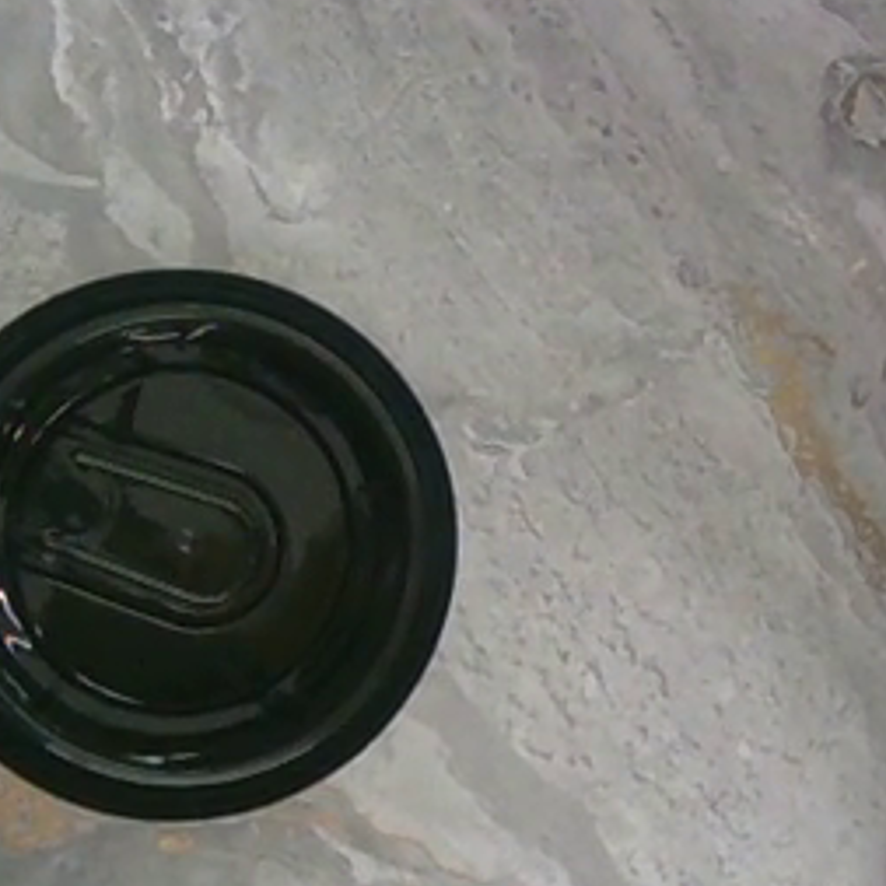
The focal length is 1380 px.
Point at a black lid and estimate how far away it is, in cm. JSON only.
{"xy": [180, 506], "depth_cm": 24.0}
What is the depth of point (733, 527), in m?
0.298
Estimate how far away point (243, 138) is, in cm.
27.2
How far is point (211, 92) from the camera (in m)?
0.271
